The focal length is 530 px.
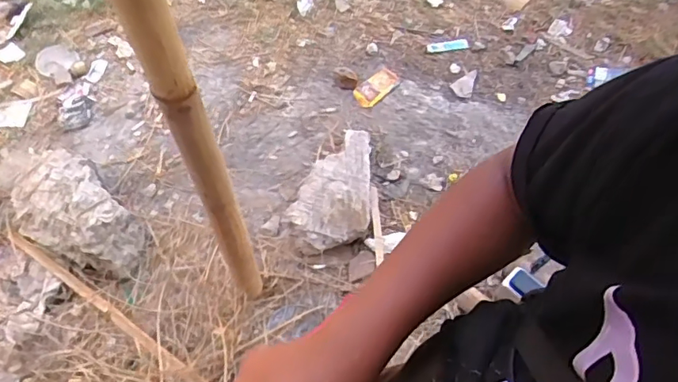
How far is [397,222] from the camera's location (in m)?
0.965

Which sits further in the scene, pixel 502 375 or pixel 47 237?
pixel 47 237

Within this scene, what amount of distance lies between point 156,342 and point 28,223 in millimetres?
337

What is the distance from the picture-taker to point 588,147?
0.302 m

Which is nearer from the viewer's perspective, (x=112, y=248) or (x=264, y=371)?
(x=264, y=371)

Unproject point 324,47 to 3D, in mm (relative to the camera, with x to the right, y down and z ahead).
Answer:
(-35, -339, 1254)

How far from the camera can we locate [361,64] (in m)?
1.207

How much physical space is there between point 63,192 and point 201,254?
26.1cm

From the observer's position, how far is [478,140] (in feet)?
3.452

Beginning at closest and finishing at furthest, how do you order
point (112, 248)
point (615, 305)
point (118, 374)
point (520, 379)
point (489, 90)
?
point (615, 305), point (520, 379), point (118, 374), point (112, 248), point (489, 90)

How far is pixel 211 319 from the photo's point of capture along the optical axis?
0.863 meters

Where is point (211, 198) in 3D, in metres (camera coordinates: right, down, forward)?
(-0.157, 0.009, 0.648)

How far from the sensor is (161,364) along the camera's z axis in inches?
32.18

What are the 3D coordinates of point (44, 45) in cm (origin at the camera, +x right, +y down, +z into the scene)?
(-71.8, -35.5, 129.0)

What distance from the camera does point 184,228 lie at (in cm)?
98.6

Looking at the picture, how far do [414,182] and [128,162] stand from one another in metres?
0.588

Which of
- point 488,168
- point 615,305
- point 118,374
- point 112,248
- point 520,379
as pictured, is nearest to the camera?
point 615,305

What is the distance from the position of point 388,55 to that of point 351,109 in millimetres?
184

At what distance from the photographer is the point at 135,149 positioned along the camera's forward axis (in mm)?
1123

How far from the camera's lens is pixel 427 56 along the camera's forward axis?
1209 millimetres

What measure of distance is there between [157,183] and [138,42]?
0.609 m

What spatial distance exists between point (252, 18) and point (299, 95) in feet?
0.914

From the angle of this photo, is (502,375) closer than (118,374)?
Yes
